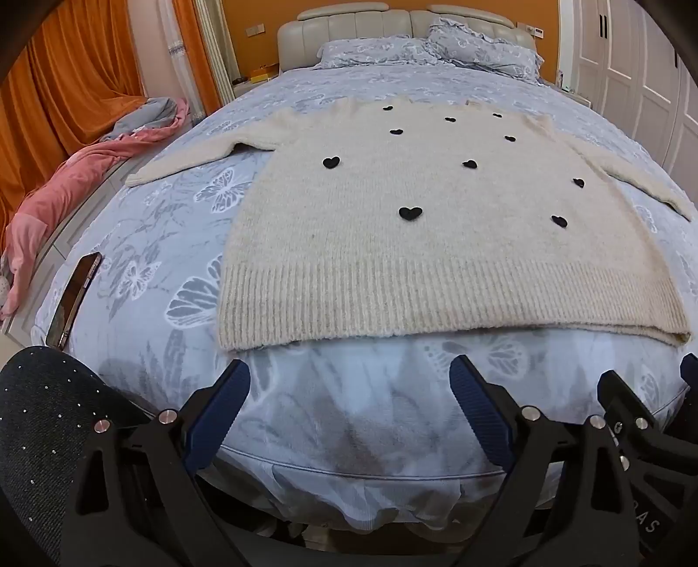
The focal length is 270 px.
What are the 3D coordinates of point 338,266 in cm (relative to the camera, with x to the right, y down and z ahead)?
(-0.7, -1.3, 19.2)

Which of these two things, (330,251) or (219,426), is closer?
(219,426)

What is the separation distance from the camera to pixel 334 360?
161 mm

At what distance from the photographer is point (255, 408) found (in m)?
0.147

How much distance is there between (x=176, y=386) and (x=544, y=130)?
2.067 ft

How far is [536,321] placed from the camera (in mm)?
147

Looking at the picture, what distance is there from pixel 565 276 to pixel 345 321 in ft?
0.579

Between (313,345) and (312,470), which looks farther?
(313,345)

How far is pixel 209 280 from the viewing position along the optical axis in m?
0.216

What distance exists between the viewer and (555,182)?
0.788ft

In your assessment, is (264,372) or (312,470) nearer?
(312,470)

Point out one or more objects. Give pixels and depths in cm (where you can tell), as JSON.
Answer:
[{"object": "pillows", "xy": [436, 48]}, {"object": "cream sweater", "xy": [436, 227], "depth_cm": 21.0}, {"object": "phone", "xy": [74, 301]}, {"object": "big bed", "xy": [144, 244], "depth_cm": 27.2}]

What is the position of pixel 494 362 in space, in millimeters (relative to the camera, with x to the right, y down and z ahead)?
(92, 49, 146)

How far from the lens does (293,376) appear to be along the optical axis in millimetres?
158

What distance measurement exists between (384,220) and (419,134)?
214mm

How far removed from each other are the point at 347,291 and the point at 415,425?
0.096 meters

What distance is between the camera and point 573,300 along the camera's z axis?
0.149 metres

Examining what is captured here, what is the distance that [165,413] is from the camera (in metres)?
0.066
